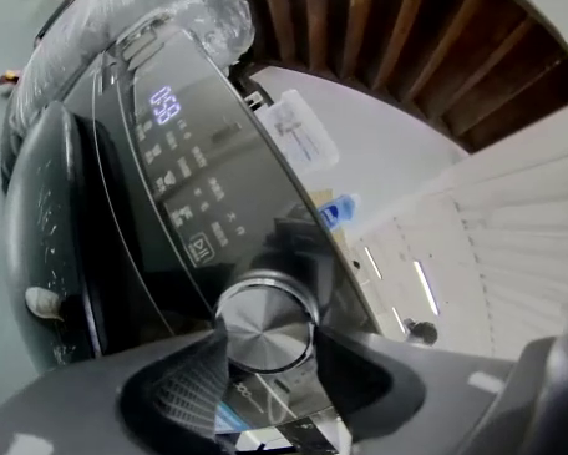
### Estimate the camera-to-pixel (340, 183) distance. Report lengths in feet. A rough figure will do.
Around 5 feet.

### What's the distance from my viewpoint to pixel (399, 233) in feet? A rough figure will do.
Around 11 feet.

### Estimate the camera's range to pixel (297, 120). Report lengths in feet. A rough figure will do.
Around 1 foot.

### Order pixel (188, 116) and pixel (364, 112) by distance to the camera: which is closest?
Pixel (188, 116).

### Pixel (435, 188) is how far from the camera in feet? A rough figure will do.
Around 5 feet.

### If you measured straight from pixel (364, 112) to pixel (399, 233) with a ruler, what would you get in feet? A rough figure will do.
Around 9 feet.

